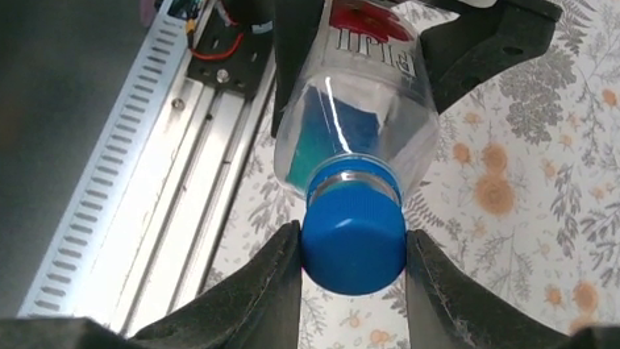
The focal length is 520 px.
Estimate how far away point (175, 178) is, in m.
0.479
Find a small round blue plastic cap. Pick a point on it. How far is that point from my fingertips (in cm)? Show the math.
Where the fingertips would meet: at (355, 239), depth ≈ 14.9 cm
Small round blue plastic cap: at (354, 227), depth ≈ 13.4 cm
Forward = object depth − fingertip depth = 13.4 − 14.9 = -1.5 cm
Right of the fingertips ≈ 0.0 cm
Down from the fingertips ≈ -0.5 cm
Total distance = √(forward² + right² + down²) = √((-1.5)² + 0.0² + (-0.5)²) = 1.6 cm
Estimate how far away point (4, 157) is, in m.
0.449
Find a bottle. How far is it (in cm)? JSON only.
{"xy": [357, 134], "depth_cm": 17.4}
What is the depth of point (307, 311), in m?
0.470
